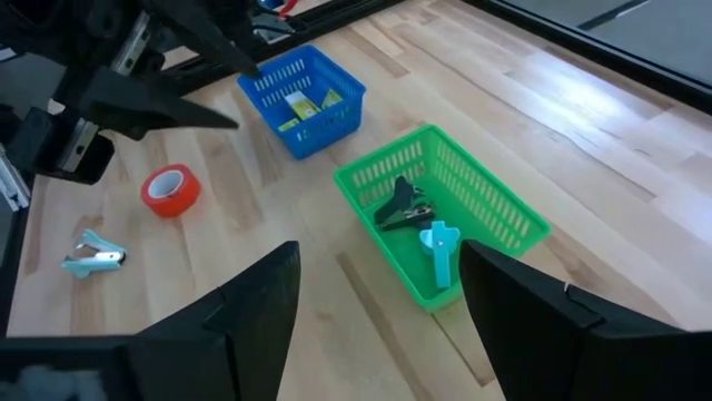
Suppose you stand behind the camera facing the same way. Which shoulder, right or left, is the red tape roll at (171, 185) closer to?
left
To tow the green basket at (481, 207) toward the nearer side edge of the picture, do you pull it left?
no
